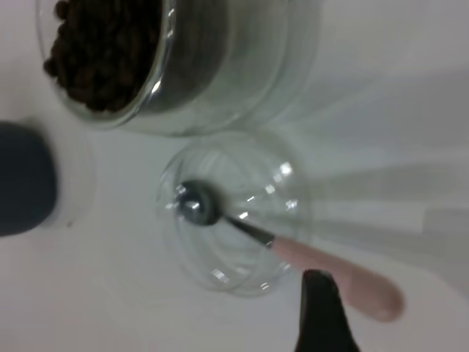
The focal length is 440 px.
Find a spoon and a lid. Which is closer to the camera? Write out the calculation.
Spoon: at (365, 290), depth ≈ 14.0 cm
Lid: at (259, 182), depth ≈ 22.5 cm
Compare the depths: 14.0 < 22.5
Closer: spoon
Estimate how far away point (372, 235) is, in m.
0.191
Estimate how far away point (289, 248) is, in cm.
17.4
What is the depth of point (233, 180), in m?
0.235
